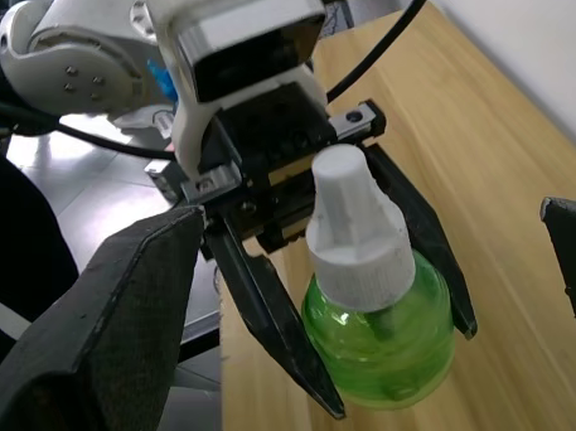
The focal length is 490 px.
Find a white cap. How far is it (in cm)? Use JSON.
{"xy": [357, 237], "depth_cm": 12.1}
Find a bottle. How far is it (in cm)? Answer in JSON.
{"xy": [377, 306], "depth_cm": 12.7}
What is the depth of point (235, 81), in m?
0.154
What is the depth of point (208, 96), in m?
0.155
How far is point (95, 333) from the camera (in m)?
0.061
